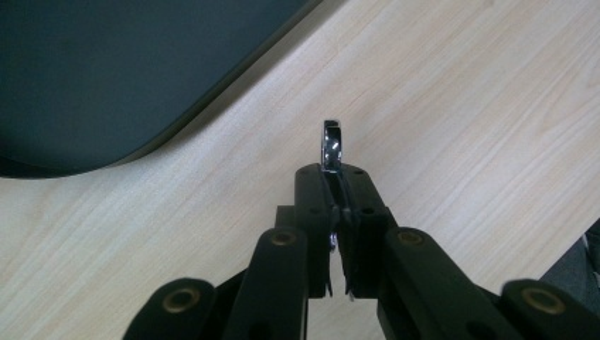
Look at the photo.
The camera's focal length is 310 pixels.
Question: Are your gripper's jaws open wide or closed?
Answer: Closed on a small object

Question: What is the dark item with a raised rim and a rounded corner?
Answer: A tray

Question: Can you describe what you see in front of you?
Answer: My black gripper is holding a small, shiny metal object above a pale wood-grain surface. Part of a dark tray is visible at the upper left, and something dark grey shows beyond the edge of the surface at the lower right.

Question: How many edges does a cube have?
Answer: Twelve

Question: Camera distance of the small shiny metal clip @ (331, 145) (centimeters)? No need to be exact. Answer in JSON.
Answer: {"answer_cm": 11}

